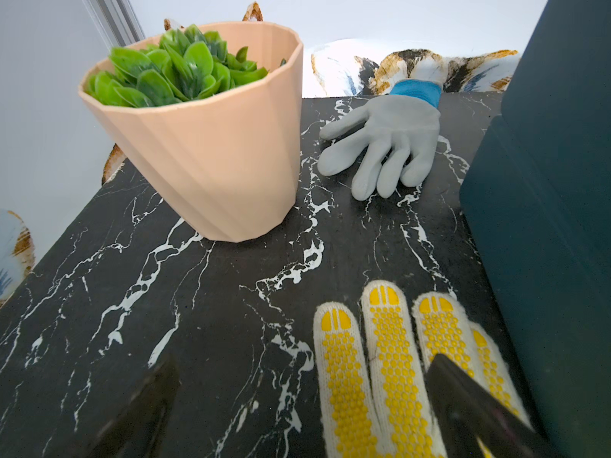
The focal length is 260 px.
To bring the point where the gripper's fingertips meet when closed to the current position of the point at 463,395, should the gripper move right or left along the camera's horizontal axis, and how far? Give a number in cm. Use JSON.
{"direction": "right", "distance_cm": 4.8}

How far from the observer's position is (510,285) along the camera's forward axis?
0.515ft

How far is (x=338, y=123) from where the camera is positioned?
0.294m

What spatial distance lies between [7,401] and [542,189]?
332 millimetres

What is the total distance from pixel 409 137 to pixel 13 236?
15.74 inches

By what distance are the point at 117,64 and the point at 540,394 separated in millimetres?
275

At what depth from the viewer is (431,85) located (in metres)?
0.329

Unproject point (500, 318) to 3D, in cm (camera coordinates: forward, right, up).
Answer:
(16.8, 12.7, -5.5)

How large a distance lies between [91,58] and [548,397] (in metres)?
0.534

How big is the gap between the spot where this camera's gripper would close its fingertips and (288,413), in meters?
0.070

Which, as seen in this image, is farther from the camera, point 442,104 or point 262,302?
point 442,104

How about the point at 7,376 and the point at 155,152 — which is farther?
the point at 7,376

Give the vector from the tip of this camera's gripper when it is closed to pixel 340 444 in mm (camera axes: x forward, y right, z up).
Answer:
(31, 17, -50)

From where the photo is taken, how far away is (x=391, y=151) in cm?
26.2

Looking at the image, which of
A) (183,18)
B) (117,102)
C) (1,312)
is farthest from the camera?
(183,18)

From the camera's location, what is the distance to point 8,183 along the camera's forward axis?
24.4 centimetres

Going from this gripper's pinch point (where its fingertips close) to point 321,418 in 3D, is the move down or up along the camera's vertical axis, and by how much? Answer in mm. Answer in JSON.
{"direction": "down", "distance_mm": 49}

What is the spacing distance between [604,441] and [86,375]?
26.5 centimetres

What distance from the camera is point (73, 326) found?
0.612 ft

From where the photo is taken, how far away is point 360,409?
0.139m

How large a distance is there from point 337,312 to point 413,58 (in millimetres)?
369

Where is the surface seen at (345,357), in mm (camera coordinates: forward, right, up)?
(154, 24, -72)

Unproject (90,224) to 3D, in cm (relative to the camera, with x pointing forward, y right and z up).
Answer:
(24.8, -20.9, 0.4)

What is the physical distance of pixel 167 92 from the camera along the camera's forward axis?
0.436 ft

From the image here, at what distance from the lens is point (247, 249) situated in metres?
0.216

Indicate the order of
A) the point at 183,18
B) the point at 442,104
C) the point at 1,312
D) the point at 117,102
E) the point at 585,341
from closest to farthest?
the point at 585,341, the point at 117,102, the point at 1,312, the point at 442,104, the point at 183,18

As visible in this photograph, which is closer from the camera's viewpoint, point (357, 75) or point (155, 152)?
point (155, 152)
